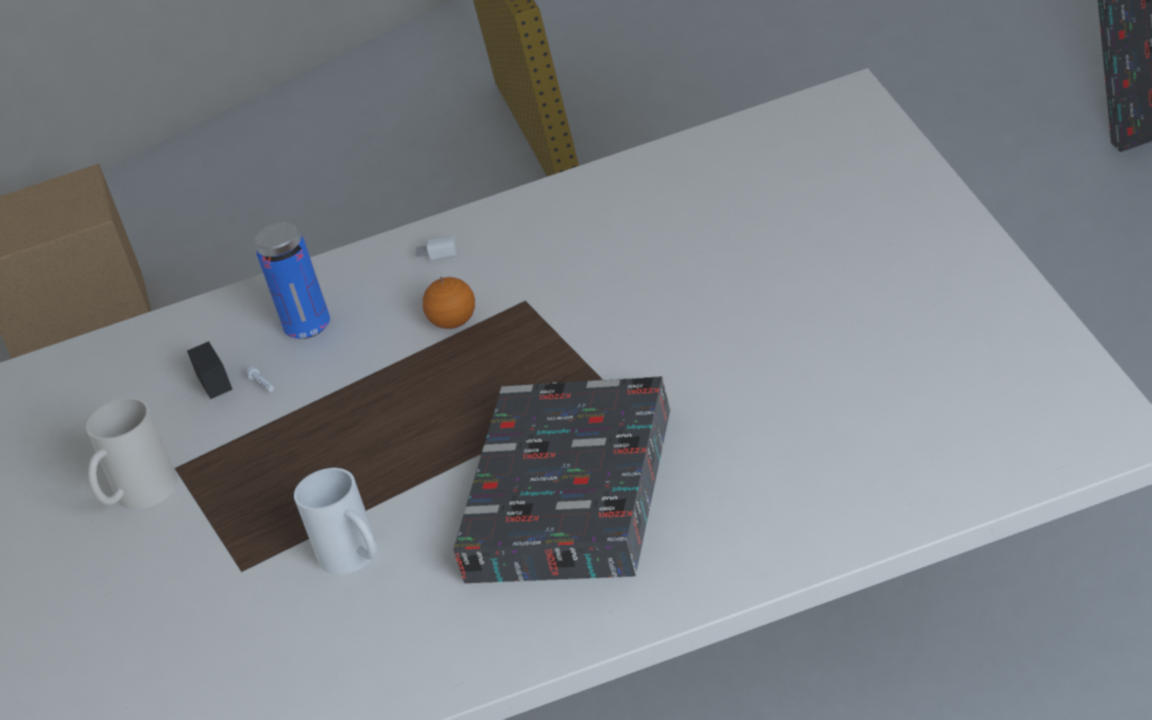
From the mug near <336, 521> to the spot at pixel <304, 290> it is 0.48m.
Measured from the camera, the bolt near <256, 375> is 3.03m away.
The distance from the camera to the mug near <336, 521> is 2.66m.
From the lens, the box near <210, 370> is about 3.01m away.
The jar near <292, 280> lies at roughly 3.03m from the camera.
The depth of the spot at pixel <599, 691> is 3.71m.
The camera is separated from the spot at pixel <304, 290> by 3.05m.
